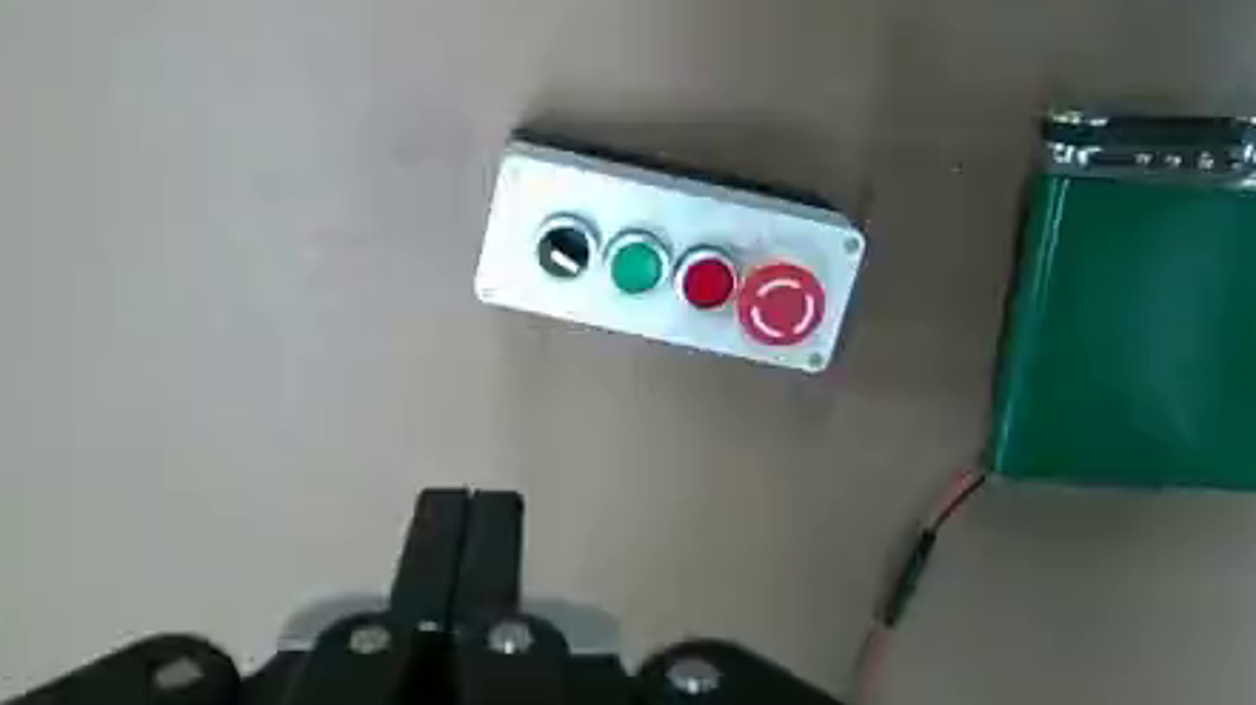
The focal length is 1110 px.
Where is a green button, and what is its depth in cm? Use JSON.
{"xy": [637, 266], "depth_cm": 49.7}
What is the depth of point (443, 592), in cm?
12.4
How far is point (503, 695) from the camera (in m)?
0.101
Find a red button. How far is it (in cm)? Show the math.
Location: (777, 301)
Opposite edges: (737, 303), (823, 303)
Apparent size = 823 - 737 = 86 px
Actual size ≈ 3.8 cm
Distance = focal length · actual size / apparent size = 1110 · 3.8 / 86 = 49.0 cm
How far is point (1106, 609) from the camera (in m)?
0.626
